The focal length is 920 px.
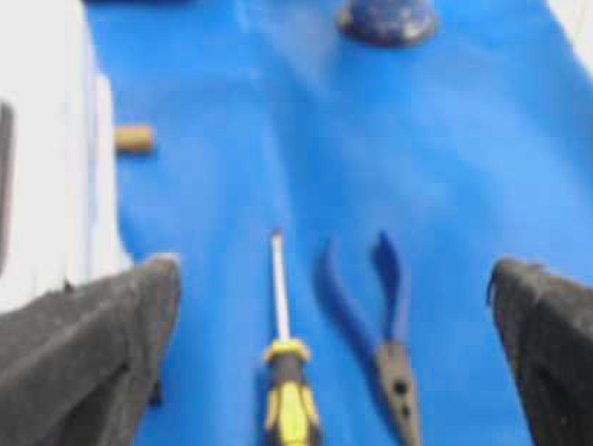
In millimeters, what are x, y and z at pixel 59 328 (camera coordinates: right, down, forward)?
(-31, 14, 121)

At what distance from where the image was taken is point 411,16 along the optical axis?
1.983 ft

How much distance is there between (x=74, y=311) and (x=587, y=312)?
0.071 m

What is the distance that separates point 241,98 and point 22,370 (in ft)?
1.529

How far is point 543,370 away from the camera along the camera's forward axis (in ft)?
0.455

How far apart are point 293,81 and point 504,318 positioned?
43.6 cm

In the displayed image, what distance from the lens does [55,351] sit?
0.114 metres

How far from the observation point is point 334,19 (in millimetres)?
628

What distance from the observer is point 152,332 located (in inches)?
5.98

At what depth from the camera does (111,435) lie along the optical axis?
13.7cm

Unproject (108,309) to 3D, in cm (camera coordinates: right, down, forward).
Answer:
(-2.7, 1.2, 13.3)

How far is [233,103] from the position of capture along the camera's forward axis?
558 mm

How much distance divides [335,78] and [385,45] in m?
0.052

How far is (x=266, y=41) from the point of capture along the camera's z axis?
609 mm

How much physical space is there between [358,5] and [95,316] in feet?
1.667

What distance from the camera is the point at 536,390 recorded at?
14.1cm

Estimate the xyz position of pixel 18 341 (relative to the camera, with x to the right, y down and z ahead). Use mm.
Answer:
(-35, 15, 115)
